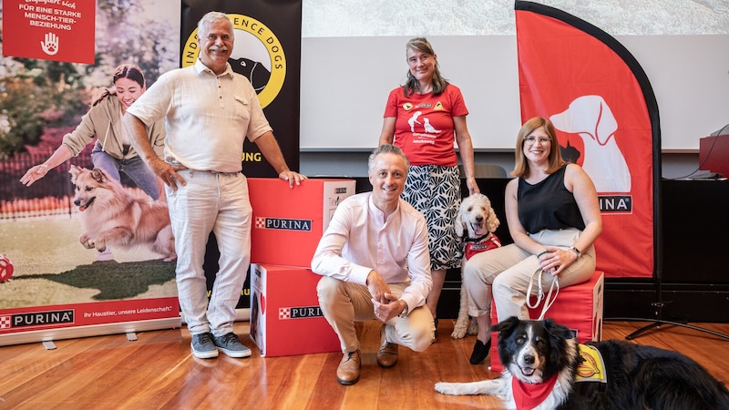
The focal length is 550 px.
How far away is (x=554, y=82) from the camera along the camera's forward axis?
338 cm

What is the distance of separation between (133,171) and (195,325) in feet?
3.20

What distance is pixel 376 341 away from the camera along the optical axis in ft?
10.1

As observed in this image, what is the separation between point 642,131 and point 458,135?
45.3 inches

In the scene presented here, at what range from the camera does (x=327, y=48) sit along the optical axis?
4.39 m

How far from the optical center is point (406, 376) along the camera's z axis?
99.1 inches

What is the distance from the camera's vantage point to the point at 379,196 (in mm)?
2451

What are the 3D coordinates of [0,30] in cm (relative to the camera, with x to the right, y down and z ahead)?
(-181, -87, 275)

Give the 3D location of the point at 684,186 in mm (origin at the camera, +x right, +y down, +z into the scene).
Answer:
(2113, -123, 3660)

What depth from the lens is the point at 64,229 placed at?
3006mm

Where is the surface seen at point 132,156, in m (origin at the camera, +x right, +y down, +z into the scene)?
(-1.31, -0.27, 3.13)

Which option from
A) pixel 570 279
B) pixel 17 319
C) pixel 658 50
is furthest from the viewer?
pixel 658 50

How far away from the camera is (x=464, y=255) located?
10.7 feet

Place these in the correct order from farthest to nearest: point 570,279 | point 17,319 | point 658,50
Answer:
point 658,50 → point 17,319 → point 570,279

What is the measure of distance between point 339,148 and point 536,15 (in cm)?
178

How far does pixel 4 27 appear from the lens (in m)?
2.76

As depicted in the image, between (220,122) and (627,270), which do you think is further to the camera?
(627,270)

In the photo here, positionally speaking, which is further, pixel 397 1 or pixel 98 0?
pixel 397 1

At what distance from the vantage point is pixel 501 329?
2.04m

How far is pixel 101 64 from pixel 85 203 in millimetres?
767

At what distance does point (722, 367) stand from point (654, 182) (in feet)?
3.65

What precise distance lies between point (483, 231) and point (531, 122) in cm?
73
